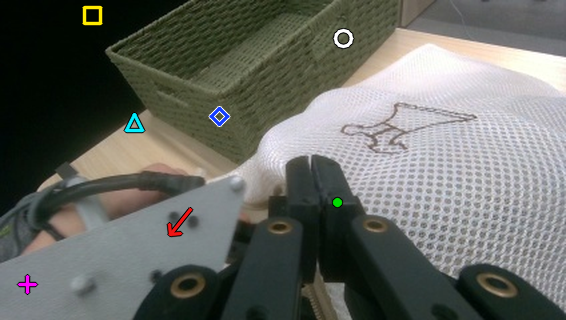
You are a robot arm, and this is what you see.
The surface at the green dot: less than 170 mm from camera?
yes

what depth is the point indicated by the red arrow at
roughly 104 mm

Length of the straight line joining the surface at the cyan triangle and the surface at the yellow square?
roughly 193 mm

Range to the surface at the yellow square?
roughly 480 mm

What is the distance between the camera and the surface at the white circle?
roughly 389 mm

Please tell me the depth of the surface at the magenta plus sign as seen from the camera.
roughly 84 mm

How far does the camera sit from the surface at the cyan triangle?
roughly 475 mm

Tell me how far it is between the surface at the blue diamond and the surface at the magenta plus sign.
roughly 240 mm

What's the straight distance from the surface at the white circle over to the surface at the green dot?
roughly 363 mm

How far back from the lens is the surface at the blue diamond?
roughly 309 mm

